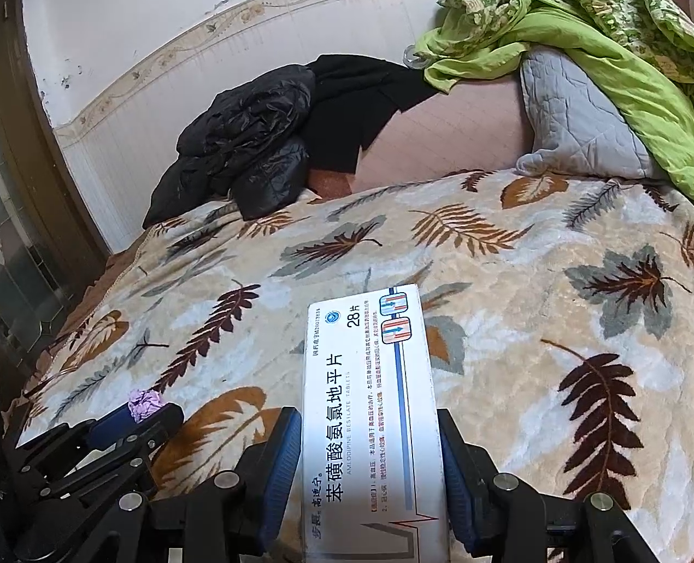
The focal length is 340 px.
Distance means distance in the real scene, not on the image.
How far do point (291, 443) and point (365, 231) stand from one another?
0.386 metres

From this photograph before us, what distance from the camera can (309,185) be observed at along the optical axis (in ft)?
2.277

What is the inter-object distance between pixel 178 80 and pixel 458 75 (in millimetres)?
794

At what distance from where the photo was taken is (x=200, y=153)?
68.9 centimetres

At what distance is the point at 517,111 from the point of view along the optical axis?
562 millimetres

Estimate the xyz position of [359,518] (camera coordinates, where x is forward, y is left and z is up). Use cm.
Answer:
(8.3, -0.3, -7.1)

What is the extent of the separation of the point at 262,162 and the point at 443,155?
35.6cm

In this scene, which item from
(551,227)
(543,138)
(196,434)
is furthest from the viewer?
(543,138)

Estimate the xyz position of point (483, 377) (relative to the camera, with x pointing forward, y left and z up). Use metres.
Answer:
(0.213, -0.095, -0.065)

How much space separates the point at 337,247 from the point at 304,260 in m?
0.048

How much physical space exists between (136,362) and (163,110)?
0.901 meters

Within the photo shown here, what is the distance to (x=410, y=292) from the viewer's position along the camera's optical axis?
0.456 feet

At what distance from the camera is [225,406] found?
0.256m

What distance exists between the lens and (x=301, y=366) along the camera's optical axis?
10.89 inches

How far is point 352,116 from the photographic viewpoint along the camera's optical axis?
63.5 cm

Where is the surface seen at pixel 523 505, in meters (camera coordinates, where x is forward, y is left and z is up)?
(0.056, -0.040, -0.049)

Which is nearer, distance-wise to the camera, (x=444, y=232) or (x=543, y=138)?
(x=444, y=232)

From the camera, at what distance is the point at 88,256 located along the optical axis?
37.59 inches

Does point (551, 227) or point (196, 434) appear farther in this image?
point (551, 227)

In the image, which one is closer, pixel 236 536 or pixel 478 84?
pixel 236 536

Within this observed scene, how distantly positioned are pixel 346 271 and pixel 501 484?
0.322 metres

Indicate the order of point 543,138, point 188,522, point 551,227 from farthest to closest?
point 543,138 → point 551,227 → point 188,522

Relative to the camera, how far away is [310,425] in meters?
0.111
